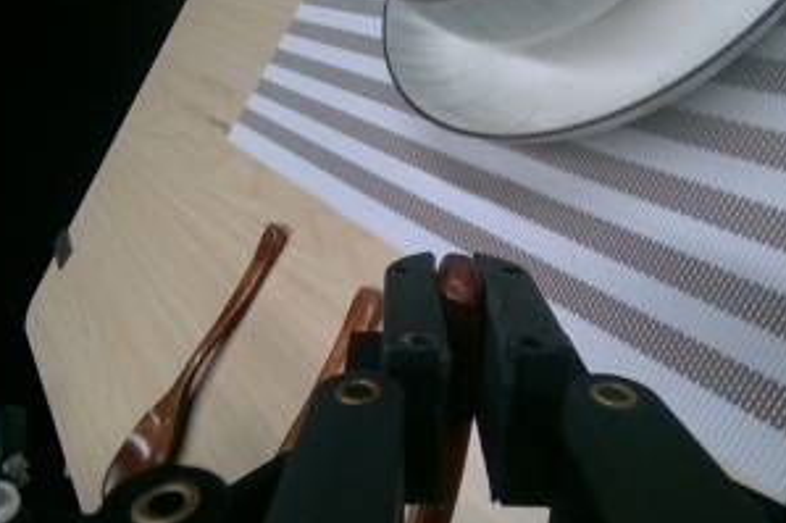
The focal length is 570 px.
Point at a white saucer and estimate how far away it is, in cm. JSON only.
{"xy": [558, 88], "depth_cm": 21.9}
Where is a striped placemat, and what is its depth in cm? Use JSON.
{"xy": [724, 232], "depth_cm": 17.5}
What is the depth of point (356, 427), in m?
0.064
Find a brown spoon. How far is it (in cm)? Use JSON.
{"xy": [151, 445], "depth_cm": 32.1}
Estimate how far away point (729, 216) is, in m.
0.176
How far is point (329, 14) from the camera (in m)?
0.357
